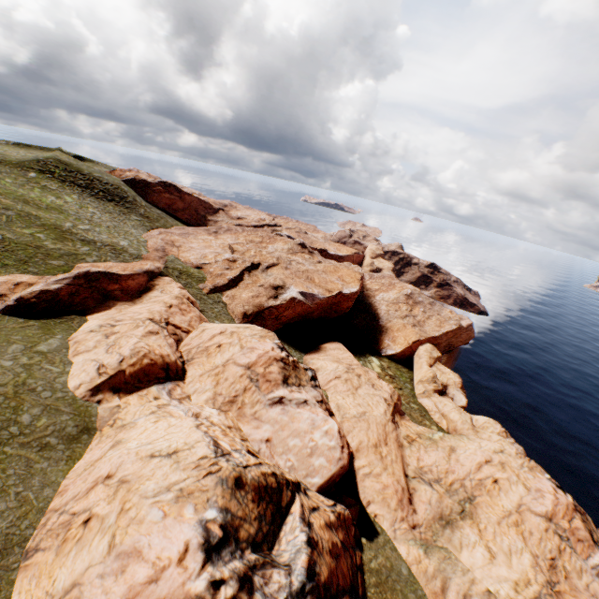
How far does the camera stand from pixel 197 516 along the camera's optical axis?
10898 millimetres

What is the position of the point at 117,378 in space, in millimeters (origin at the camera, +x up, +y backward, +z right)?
(-5294, -20047, -12185)

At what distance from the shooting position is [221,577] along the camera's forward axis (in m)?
9.55

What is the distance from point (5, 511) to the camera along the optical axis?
12.5 m

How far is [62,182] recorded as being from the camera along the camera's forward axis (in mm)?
50156

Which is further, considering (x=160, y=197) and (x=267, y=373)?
(x=160, y=197)

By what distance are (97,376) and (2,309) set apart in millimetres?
10471

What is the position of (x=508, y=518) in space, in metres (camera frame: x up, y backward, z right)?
(-16.66, -22.83, 15.94)

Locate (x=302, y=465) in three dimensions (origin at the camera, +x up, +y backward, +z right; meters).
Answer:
(-11.19, -20.17, 0.22)

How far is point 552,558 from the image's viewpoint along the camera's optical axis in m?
21.2

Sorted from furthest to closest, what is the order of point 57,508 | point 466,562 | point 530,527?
point 530,527 → point 466,562 → point 57,508

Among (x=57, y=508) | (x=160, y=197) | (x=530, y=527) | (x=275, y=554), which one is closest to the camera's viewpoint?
(x=275, y=554)

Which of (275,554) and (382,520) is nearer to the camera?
(275,554)

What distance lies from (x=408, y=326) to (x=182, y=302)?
4134 centimetres

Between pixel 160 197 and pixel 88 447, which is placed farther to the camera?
pixel 160 197

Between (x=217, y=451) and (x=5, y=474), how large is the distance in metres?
9.71

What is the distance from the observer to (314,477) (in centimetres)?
1978

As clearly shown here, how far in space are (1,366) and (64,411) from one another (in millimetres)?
5073

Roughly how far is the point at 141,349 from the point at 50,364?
5562mm

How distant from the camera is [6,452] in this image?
14312mm

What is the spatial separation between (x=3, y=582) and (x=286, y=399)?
15.7 m

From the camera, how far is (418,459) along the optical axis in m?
27.5

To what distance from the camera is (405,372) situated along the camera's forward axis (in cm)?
4959
